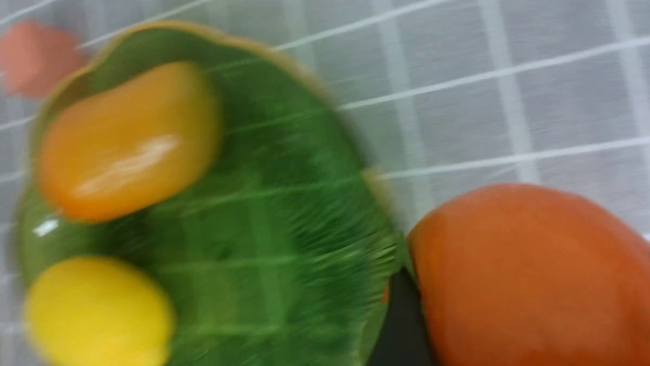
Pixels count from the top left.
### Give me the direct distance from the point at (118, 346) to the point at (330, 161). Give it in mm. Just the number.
144

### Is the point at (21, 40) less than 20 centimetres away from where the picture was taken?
no

